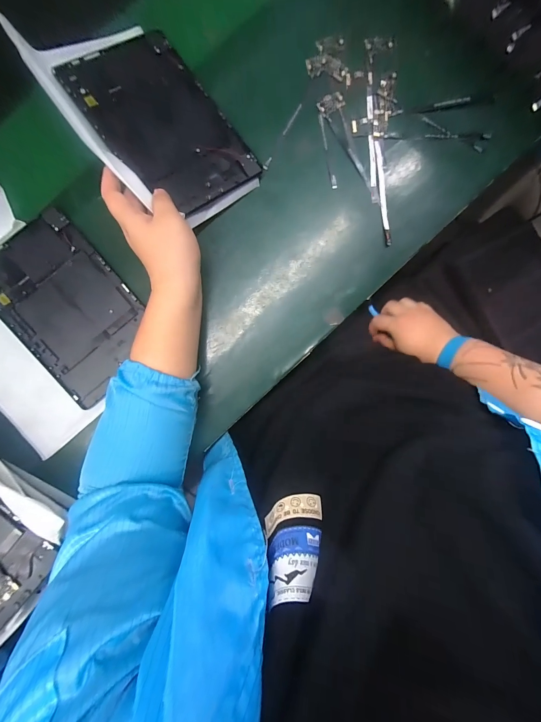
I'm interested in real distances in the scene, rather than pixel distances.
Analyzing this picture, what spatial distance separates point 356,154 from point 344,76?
107mm

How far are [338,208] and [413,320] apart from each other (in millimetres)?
216

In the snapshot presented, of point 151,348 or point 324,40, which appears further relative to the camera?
point 324,40

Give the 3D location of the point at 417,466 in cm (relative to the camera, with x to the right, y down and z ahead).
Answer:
(13.0, 9.3, 25.4)

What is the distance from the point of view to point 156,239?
31.5cm

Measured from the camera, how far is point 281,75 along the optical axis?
1.316ft

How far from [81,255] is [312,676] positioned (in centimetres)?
47.7

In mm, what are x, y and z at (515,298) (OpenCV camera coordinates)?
(630, -161, 742)

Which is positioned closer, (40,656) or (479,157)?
(40,656)

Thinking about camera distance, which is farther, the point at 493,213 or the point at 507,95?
the point at 493,213

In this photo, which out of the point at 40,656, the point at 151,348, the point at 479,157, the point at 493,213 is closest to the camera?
the point at 40,656

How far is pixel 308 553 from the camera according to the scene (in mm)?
198

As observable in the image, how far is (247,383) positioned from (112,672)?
292 millimetres

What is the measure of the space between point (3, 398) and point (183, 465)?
0.855ft

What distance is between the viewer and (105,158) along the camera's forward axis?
32.6 cm

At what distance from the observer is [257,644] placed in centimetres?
14.8

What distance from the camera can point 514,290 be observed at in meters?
0.74

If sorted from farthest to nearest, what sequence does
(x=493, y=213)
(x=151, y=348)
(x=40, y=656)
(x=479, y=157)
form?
(x=493, y=213)
(x=479, y=157)
(x=151, y=348)
(x=40, y=656)

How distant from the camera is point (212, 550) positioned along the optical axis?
0.689ft

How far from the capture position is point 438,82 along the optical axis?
0.40 m

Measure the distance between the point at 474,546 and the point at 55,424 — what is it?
0.47 m

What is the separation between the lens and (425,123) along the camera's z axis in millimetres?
415

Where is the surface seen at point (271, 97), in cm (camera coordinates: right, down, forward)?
(0.1, -36.4, 40.0)
